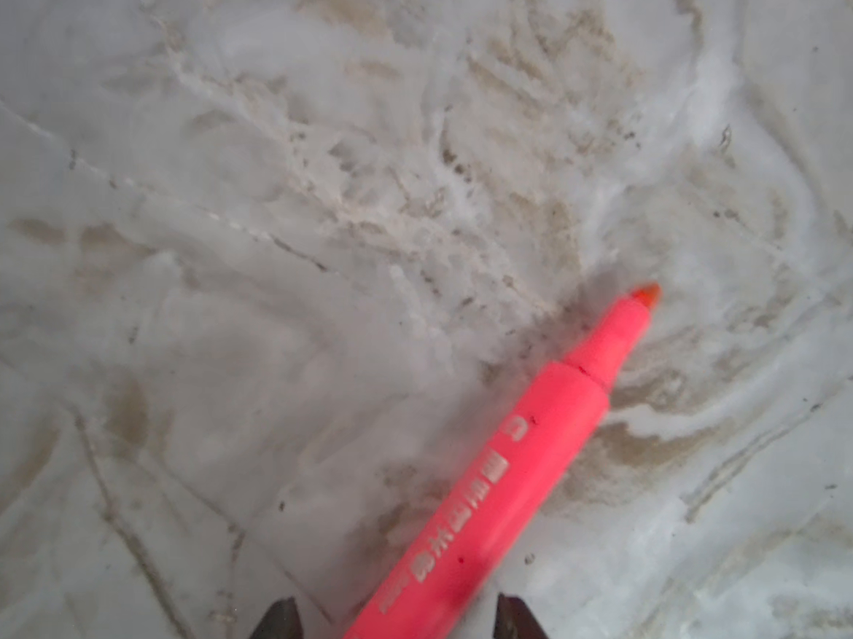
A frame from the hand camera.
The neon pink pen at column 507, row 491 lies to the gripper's right.
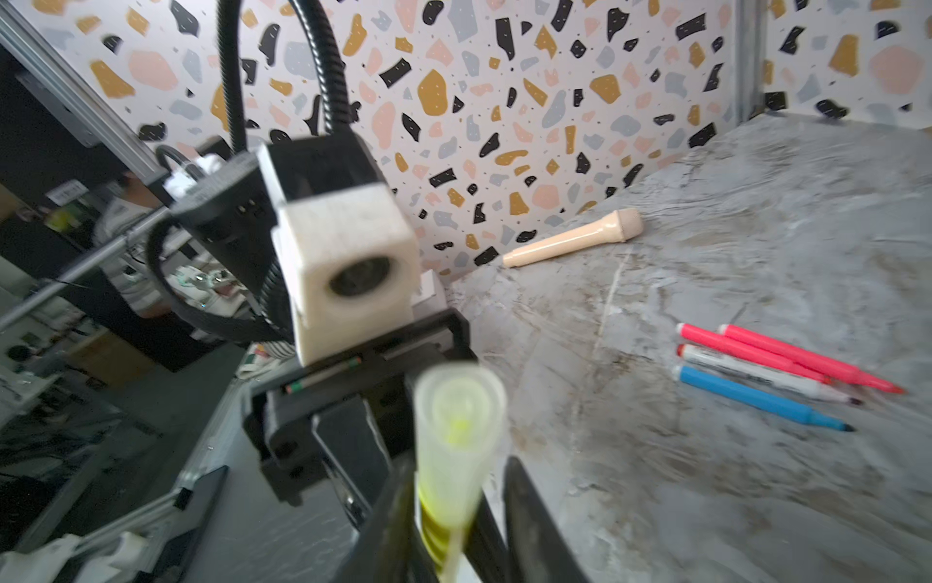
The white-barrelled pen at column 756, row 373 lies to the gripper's right.
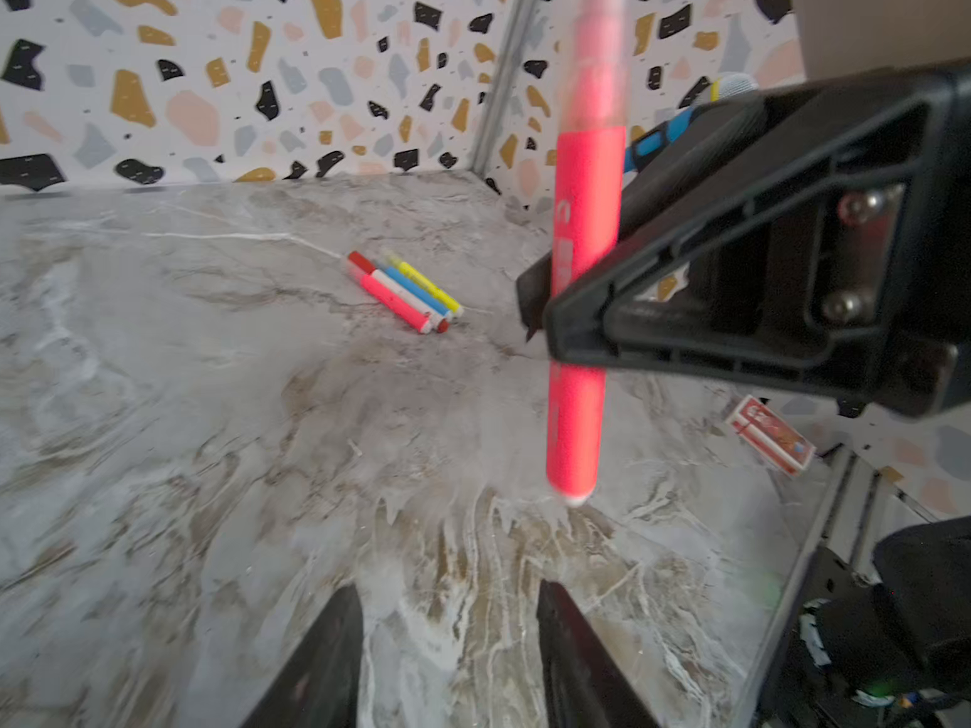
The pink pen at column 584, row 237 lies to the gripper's right.
